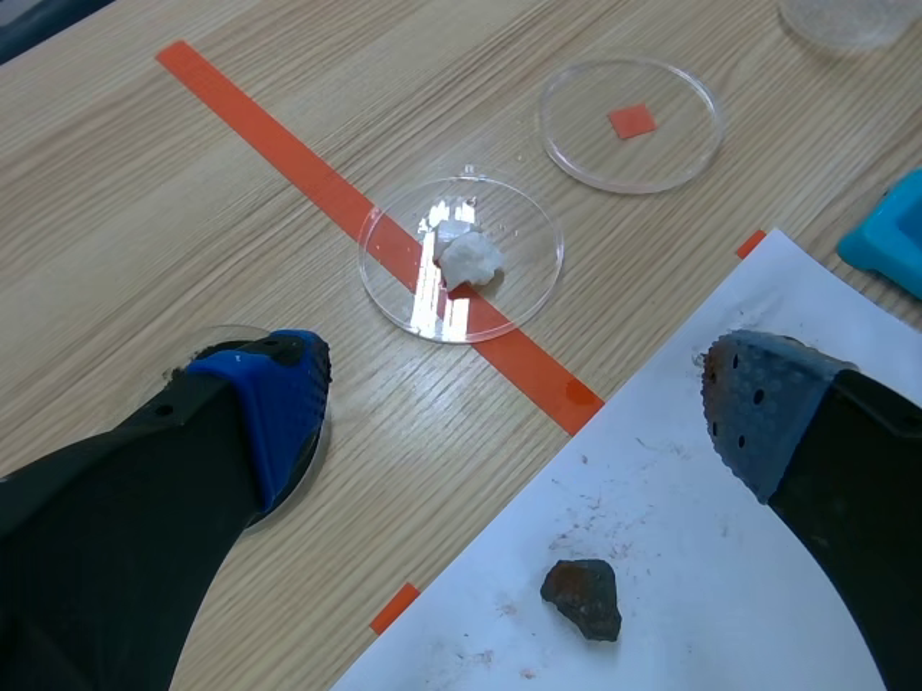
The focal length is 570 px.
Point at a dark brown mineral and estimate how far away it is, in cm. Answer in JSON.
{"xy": [581, 589], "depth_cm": 18.6}
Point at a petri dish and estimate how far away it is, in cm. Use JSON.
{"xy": [651, 161], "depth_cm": 27.8}
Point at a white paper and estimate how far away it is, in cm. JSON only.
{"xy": [728, 605], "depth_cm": 19.6}
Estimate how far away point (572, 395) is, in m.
0.23
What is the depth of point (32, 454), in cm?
23.0
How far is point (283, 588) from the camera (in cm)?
20.5
